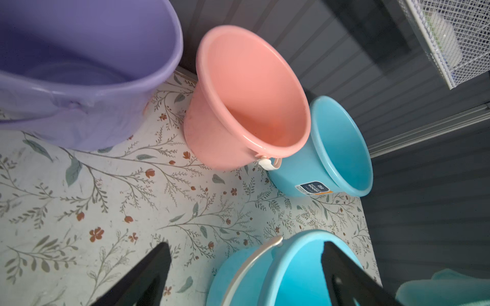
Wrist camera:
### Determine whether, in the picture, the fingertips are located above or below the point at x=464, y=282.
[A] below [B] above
B

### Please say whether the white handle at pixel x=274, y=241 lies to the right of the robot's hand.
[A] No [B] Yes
B

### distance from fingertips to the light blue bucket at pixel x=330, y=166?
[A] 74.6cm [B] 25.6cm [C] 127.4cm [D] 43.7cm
B

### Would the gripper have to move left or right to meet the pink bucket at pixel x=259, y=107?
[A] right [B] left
A

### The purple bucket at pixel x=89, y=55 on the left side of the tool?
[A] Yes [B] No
A

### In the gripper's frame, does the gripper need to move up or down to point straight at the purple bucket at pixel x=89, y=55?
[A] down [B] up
B

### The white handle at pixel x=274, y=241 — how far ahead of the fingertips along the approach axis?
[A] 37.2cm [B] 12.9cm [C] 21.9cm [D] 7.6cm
D

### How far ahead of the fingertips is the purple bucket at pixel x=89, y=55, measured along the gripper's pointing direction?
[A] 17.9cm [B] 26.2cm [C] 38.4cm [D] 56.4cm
B

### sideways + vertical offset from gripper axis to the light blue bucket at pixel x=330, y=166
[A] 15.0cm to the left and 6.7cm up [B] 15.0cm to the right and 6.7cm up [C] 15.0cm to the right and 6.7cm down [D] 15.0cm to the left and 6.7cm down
C

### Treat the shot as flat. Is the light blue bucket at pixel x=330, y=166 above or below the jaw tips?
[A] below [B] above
B

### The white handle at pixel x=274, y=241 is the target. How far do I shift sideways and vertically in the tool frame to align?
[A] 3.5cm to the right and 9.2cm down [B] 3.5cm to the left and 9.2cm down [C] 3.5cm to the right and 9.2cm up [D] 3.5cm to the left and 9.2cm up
A

